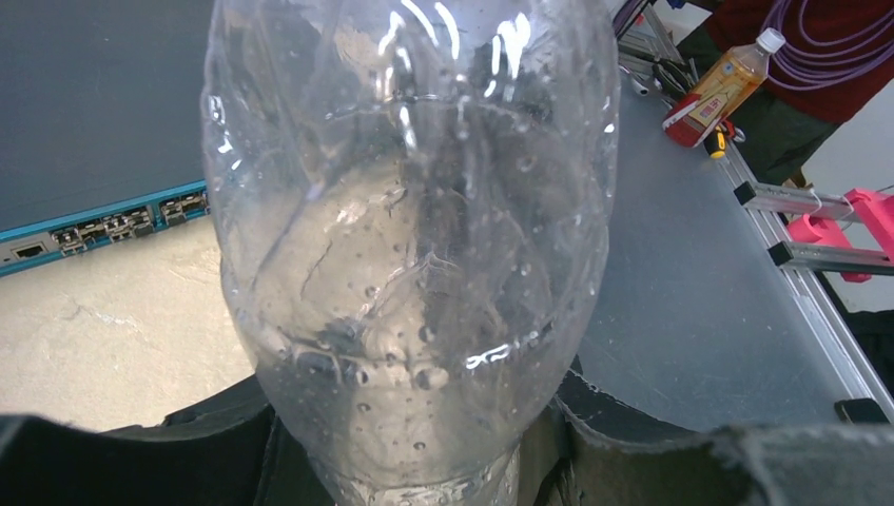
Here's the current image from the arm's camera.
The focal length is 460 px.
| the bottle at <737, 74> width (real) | 0.069 m |
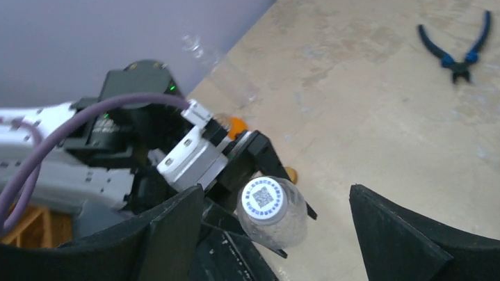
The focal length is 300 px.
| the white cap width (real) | 0.029 m |
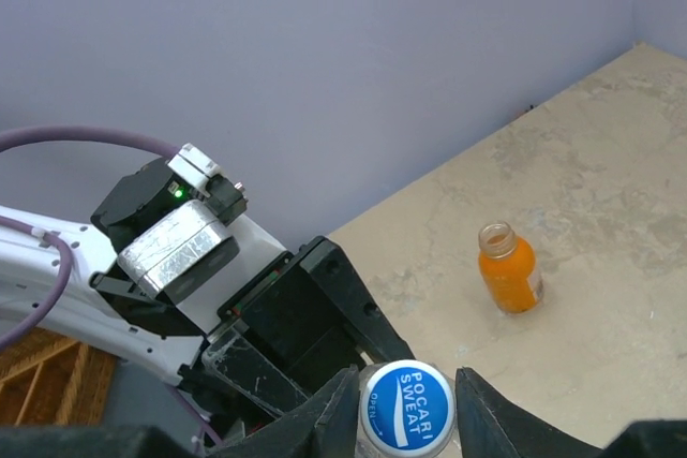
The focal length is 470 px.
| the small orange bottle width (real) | 0.060 m |
